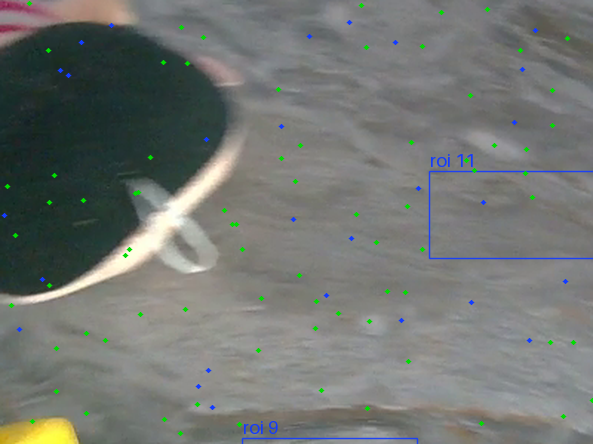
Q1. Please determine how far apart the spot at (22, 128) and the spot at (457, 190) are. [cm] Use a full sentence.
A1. A straight line from the spot at (22, 128) to the spot at (457, 190) would be 19.1 cm long.

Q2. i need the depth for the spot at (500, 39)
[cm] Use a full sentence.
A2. Relative to the camera, the spot at (500, 39) sits at a depth of 31.9 cm.

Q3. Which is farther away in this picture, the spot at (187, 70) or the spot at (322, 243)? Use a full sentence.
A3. Of the spot at (187, 70) and the spot at (322, 243), the one farther from the camera is the spot at (322, 243).

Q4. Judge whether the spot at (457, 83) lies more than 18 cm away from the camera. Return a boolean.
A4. true

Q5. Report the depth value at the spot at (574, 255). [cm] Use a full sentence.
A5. The spot at (574, 255) sits 27.2 cm from the camera.

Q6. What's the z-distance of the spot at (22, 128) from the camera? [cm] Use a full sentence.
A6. The spot at (22, 128) has a depth from the camera of 19.3 cm.

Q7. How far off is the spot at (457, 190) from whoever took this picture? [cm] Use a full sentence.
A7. The range from the camera to the spot at (457, 190) is 28.5 cm.

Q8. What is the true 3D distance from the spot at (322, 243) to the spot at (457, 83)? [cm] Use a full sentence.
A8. The estimated distance from the spot at (457, 83) to the spot at (322, 243) is 11.7 cm.

